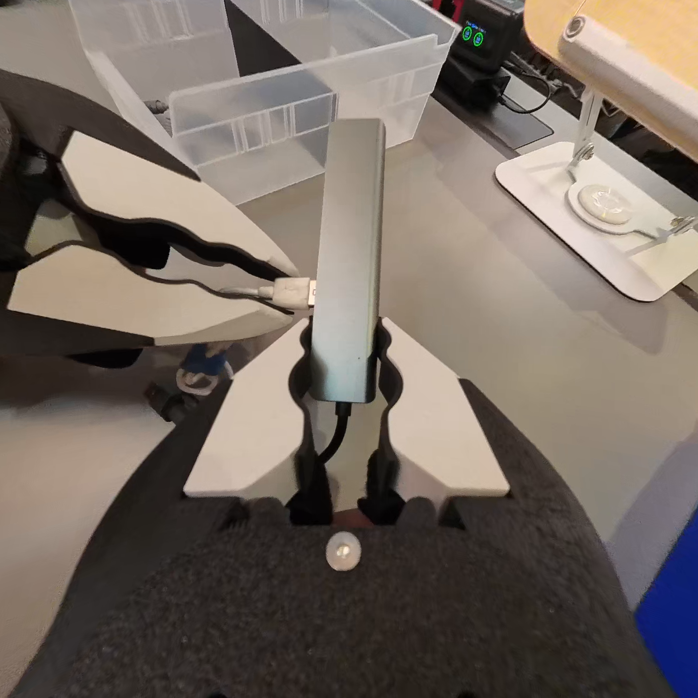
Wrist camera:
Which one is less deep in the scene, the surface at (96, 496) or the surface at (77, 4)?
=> The surface at (96, 496)
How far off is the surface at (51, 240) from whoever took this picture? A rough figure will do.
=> 11cm
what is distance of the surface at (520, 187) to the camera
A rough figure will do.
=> 35cm
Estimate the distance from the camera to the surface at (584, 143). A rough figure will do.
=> 34cm
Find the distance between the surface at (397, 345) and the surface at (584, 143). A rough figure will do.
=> 42cm
